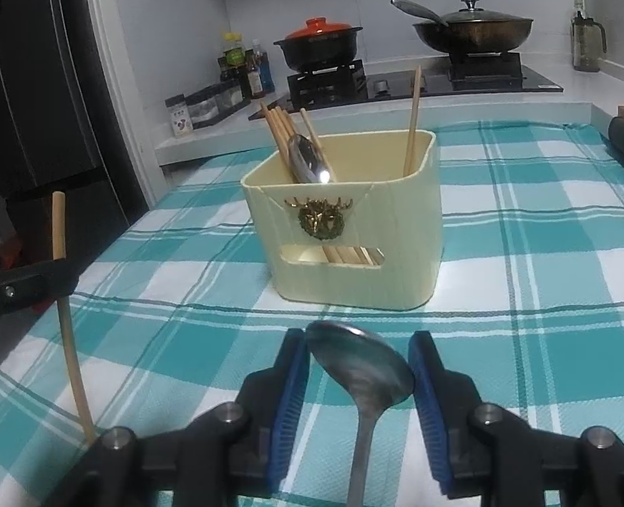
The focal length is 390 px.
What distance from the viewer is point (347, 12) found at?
1.10 metres

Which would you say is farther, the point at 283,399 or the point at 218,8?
the point at 218,8

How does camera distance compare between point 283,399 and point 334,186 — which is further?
point 334,186

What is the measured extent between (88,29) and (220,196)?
0.58 m

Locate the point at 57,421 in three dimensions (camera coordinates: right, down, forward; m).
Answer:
(-0.260, 0.167, 0.295)

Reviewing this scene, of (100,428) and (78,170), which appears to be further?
(78,170)

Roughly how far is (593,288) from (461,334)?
0.445 feet

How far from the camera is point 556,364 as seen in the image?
0.768 ft

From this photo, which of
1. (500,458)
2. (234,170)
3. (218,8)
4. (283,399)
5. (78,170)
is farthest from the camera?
(218,8)

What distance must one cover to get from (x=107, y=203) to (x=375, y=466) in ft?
3.43

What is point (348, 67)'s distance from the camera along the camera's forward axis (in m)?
0.95

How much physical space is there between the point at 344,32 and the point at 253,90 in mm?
438

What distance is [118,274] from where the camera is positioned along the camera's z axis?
0.51 metres

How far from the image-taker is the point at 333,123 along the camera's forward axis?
2.487 feet

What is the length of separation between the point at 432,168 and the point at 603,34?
39.41 inches

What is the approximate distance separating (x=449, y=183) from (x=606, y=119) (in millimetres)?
350

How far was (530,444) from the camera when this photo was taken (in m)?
0.06

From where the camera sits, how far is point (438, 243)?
0.36m

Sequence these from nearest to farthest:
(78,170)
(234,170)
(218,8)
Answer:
(234,170) < (78,170) < (218,8)

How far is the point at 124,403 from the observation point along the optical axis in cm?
30.5

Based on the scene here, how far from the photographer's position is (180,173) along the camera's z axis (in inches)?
37.58

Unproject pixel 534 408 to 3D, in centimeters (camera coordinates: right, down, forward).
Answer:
(14.7, 10.8, 21.3)

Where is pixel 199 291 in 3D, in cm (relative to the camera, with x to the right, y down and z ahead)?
(-13.1, 4.4, 43.1)
